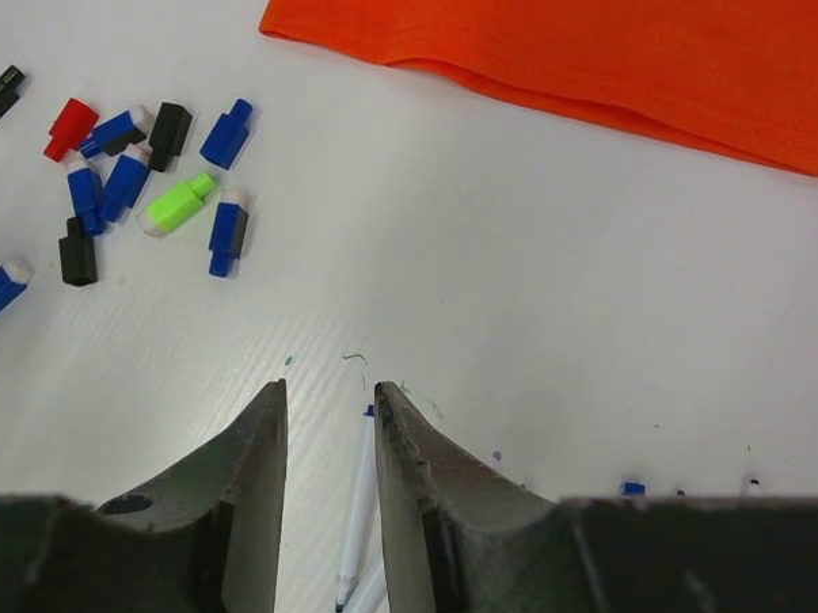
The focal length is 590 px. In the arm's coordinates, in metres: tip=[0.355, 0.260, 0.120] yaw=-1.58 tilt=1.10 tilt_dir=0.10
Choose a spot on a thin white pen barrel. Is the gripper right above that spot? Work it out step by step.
Thin white pen barrel: at (361, 507)
Where the gripper would land: (382, 415)
Offset right in the picture: about -0.010 m
Offset up in the picture: about -0.039 m
Picture right, in the arm's axes = (cos(yaw), sin(yaw)) = (cos(-1.58), sin(-1.58)) = (-0.009, -1.000)
Picture up, in the arm's axes = (-sin(yaw), cos(yaw)) = (1.000, -0.009)
Move = offset right * picture right + offset up * picture up = -0.010 * (-0.009, -1.000) + (-0.039) * (1.000, -0.009) = (-0.039, 0.010) m
Goal = tip + move = (0.355, 0.260) + (-0.039, 0.010) = (0.316, 0.270) m
Distance to move = sqrt((-0.039)^2 + 0.010^2) = 0.040 m
Lined up (within 0.02 m)? 0.040 >= 0.02, so no
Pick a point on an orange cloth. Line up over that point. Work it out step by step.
Orange cloth: at (768, 82)
Where the gripper would land: (382, 415)
Offset right in the picture: about 0.158 m
Offset up in the picture: about 0.128 m
Picture right, in the arm's axes = (cos(yaw), sin(yaw)) = (cos(-1.58), sin(-1.58)) = (-0.009, -1.000)
Picture up, in the arm's axes = (-sin(yaw), cos(yaw)) = (1.000, -0.009)
Move = offset right * picture right + offset up * picture up = 0.158 * (-0.009, -1.000) + 0.128 * (1.000, -0.009) = (0.127, -0.159) m
Goal = tip + move = (0.355, 0.260) + (0.127, -0.159) = (0.482, 0.101) m
Distance to move = sqrt(0.127^2 + (-0.159)^2) = 0.203 m
Already lined up (within 0.02 m)? 0.203 >= 0.02, so no
